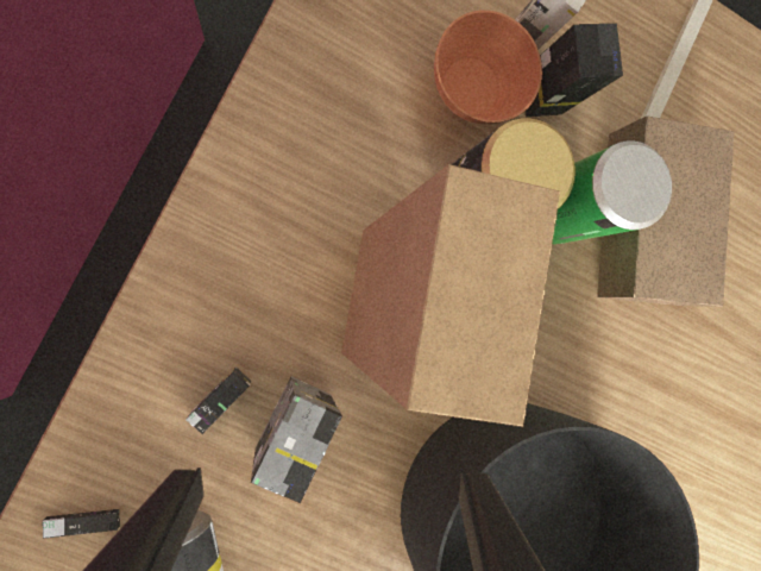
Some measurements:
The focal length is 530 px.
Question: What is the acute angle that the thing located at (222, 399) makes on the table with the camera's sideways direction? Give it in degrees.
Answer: 46

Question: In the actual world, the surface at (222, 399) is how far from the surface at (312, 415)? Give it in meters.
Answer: 0.09

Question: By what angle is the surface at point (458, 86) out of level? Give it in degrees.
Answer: 0

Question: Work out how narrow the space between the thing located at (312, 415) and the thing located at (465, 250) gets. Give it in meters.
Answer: 0.04

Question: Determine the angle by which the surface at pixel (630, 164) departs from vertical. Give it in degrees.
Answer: 90

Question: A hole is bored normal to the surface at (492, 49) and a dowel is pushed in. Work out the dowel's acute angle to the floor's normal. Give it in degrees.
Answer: 59

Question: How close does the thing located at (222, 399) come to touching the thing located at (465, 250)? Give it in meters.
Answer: 0.08

